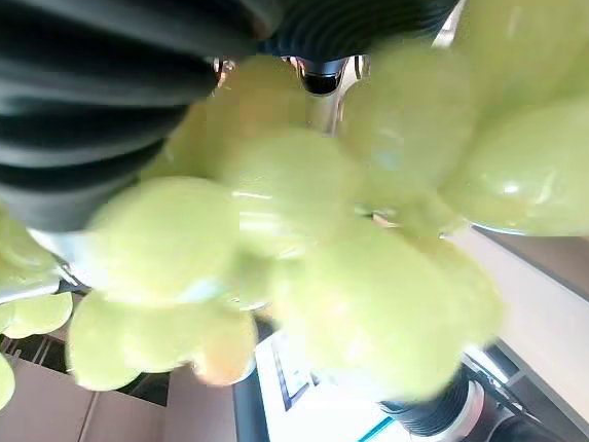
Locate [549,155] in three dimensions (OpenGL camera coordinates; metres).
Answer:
(0.045, 0.011, -0.059)

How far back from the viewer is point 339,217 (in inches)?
2.61

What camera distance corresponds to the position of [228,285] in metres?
0.065

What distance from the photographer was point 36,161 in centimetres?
4.5

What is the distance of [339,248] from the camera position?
0.067 metres

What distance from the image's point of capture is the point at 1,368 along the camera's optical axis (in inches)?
4.47

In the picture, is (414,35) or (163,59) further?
(414,35)

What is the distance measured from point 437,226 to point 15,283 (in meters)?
0.127

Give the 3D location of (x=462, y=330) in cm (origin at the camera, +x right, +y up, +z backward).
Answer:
(3.4, -2.2, -6.6)

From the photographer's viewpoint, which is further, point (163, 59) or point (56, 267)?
point (56, 267)

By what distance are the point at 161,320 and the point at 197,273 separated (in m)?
0.025

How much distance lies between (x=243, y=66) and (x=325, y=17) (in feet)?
0.068

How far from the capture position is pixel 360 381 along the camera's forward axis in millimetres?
60

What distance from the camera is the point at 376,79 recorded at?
0.231ft

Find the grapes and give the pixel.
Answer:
[315,236]

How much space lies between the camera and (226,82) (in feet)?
0.223
